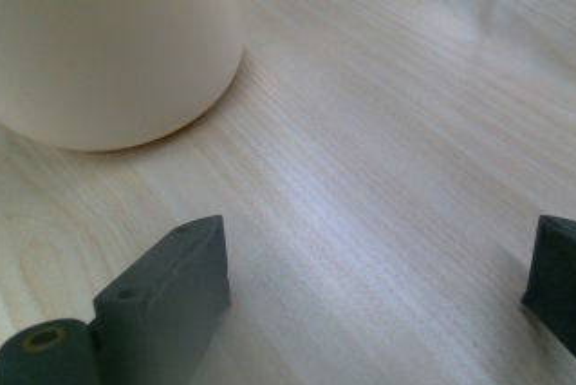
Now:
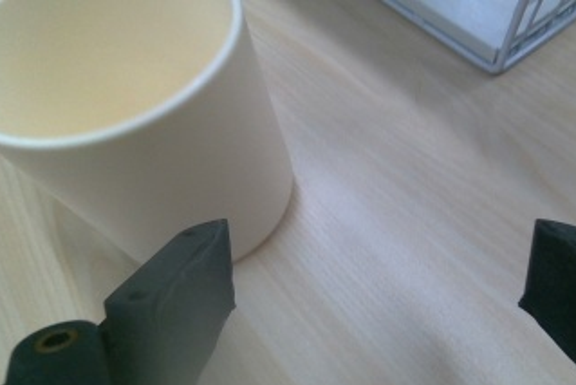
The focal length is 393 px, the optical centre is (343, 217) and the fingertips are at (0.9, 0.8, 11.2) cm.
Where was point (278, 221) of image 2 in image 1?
[220, 96]
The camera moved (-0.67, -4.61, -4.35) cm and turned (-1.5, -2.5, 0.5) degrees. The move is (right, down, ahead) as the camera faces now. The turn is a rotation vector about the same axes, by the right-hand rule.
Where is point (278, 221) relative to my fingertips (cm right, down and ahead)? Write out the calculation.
Same point in image 1: (220, 96)
Lens distortion: small
With the camera's turn undone = (220, 96) rotated by (1.5, 2.5, -0.5) degrees = (237, 87)
Shift in y = 87 − 221 = -134 px
Pixels from centre = 87 − 217 = -130 px
Depth = (focal length × move down − pixels from centre × move ahead) ÷ shift = (393 × (-4.61) − (-130) × (-4.35)) ÷ (-134) = (-1811.73 − 565.5) ÷ (-134) = -2377.23 ÷ (-134) = 17.7 cm
Right of the camera = (x − centre x) × depth ÷ focal length = (278 − 343) × 17.7 ÷ 393 = -2.9 cm
Down from the camera = (y − centre y) × depth ÷ focal length = (221 − 217) × 17.7 ÷ 393 = 0.2 cm
Offset = (right, down, depth) − fingertips = (-2.9, 0.2, 17.7) − (0.9, 0.8, 11.2) = (-3.8, -0.6, 6.5) cm
Would closing now pinch that exact spot? no
